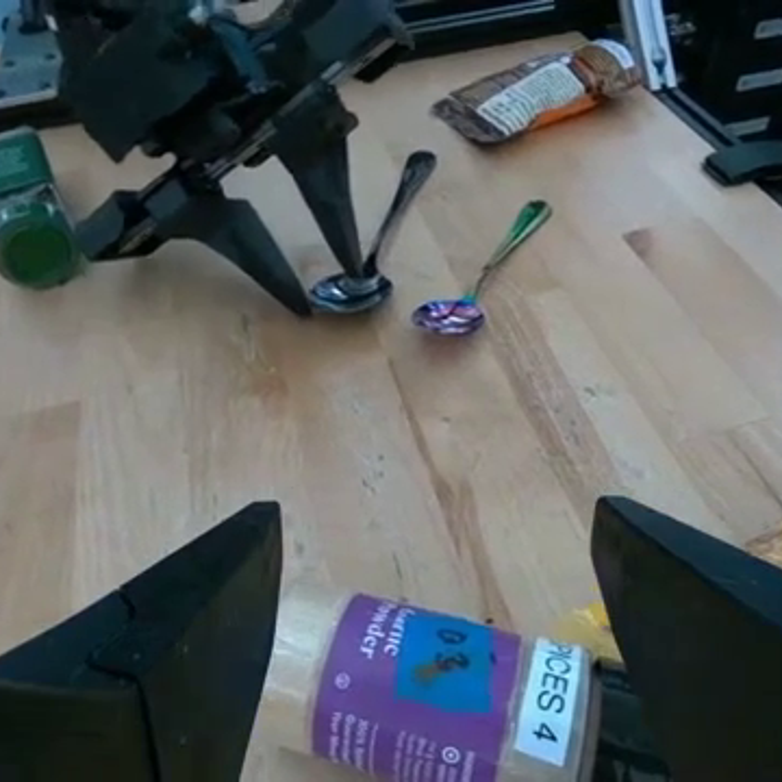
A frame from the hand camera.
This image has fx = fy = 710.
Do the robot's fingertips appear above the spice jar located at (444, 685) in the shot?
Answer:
yes
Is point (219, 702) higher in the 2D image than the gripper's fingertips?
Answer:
no
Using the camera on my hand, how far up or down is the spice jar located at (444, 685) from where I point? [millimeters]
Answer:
73 millimetres down
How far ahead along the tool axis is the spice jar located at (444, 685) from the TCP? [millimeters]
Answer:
approximately 45 millimetres
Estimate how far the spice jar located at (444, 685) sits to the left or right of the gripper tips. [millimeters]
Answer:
9 millimetres right
